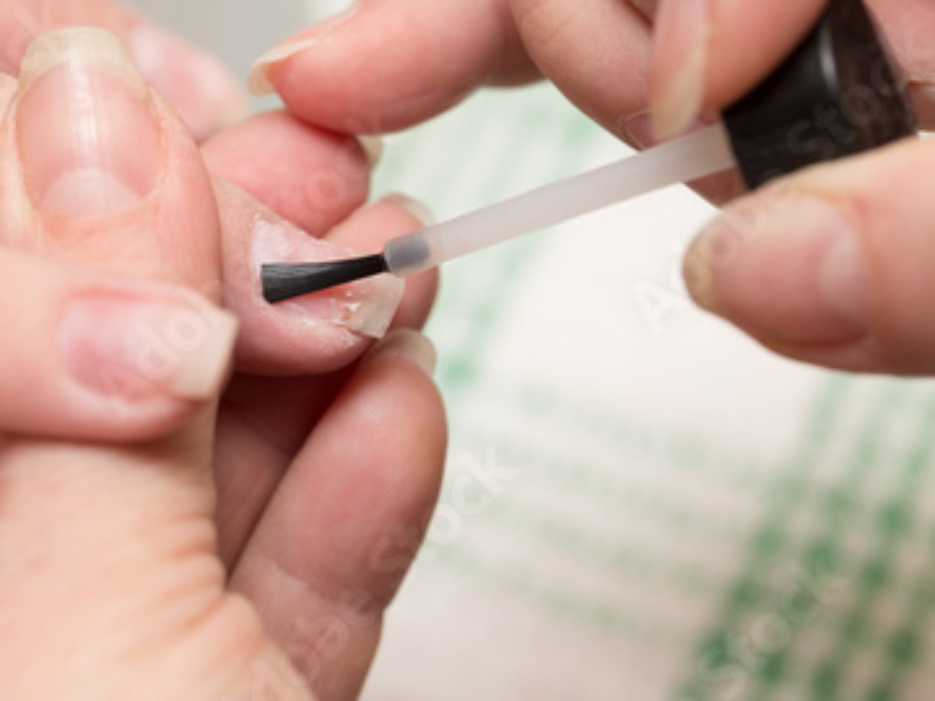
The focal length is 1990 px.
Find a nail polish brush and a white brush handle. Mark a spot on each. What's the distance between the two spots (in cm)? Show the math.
Nail polish brush: at (746, 138), depth ≈ 17.4 cm
White brush handle: at (562, 201), depth ≈ 19.0 cm
Gap in the image plane ≈ 1.5 cm
Depth gap = 19.0 − 17.4 = 1.6 cm
Total distance = √(gap in the image plane² + depth gap²) = √(1.5² + 1.6²) = 2.2 cm
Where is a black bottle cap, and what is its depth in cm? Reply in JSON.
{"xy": [822, 99], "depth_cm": 17.1}
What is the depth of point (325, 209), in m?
0.236
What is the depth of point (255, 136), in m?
0.237
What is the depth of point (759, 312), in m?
0.174
